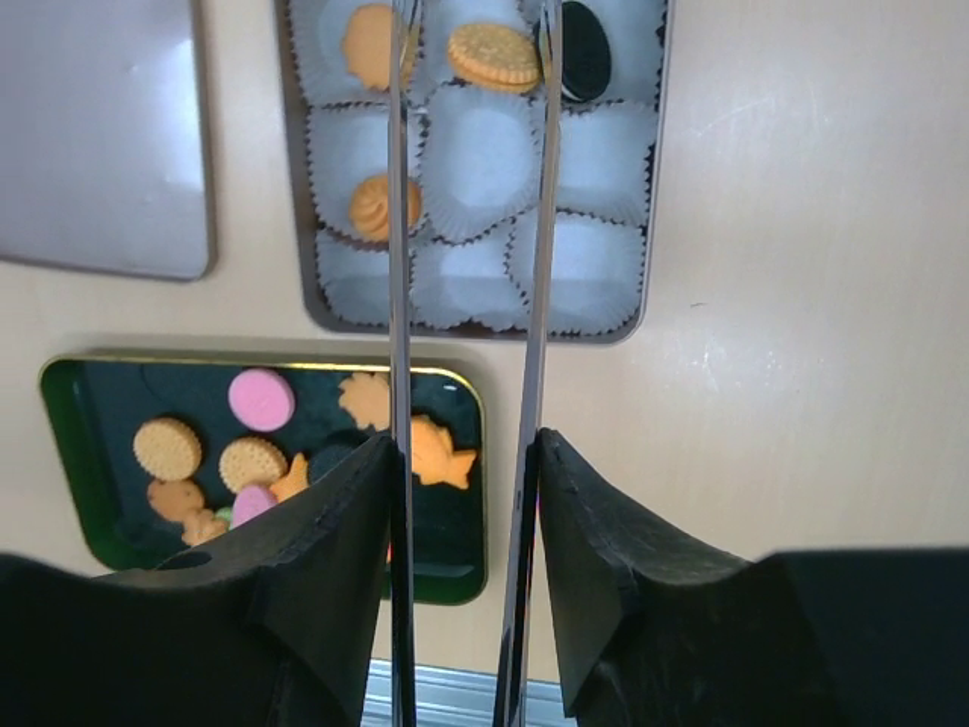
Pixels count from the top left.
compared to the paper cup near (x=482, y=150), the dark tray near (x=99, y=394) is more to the left in this shot.
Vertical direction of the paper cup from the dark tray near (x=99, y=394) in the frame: up
